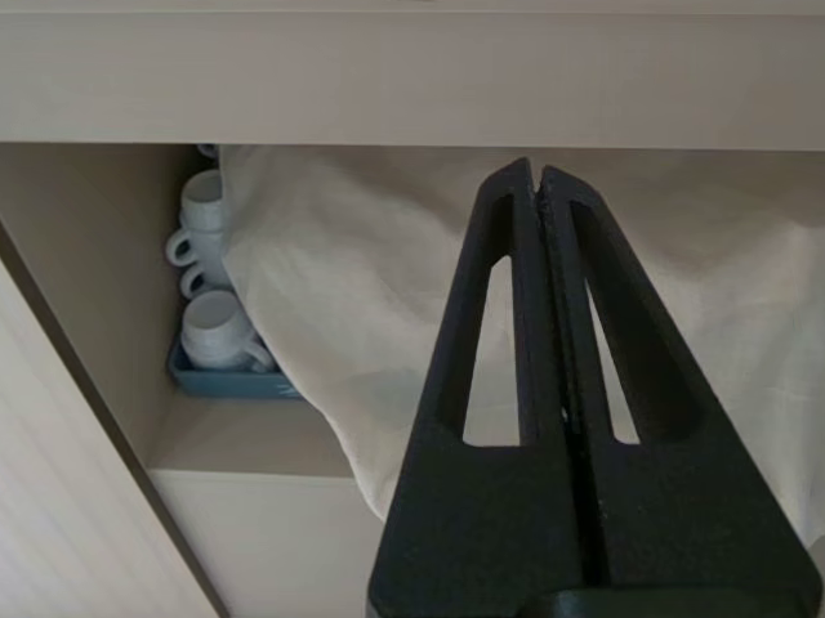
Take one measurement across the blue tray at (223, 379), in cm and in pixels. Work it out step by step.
True size ≈ 12.5 cm
Opposite edges: (167, 363), (287, 399)
Size in pixels = √((287 - 167)² + (399 - 363)²) = 125 px
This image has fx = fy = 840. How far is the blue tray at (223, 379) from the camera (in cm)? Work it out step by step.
Depth = focal length · true size / size in pixels = 840 · 12.5 / 125 = 84.0 cm
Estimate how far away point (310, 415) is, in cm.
82.6
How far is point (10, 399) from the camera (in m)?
0.71
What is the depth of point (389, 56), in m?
0.46
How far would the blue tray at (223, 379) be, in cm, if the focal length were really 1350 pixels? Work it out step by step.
Depth = focal length · true size / size in pixels = 1350 · 12.5 / 125 = 135.0 cm
